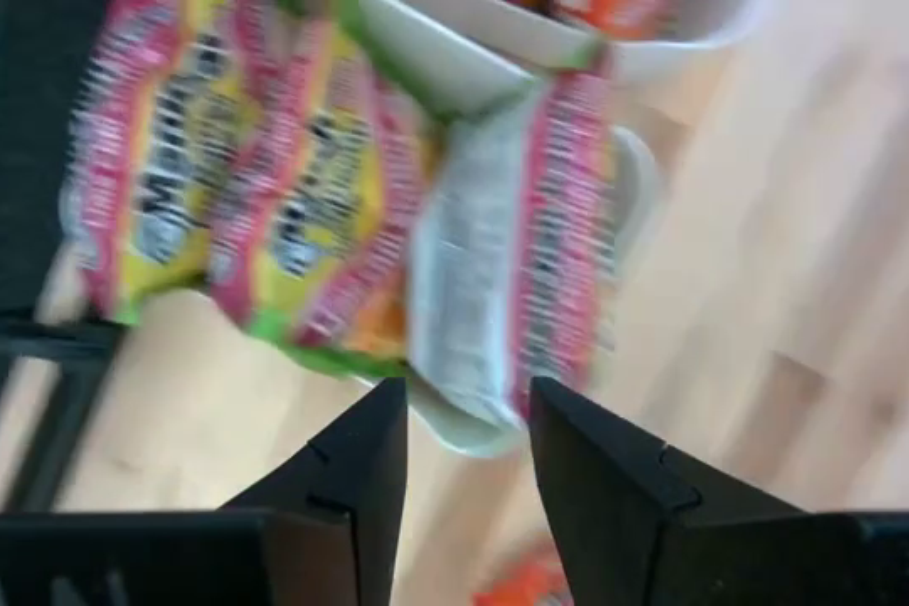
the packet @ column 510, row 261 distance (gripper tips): 8.4cm.
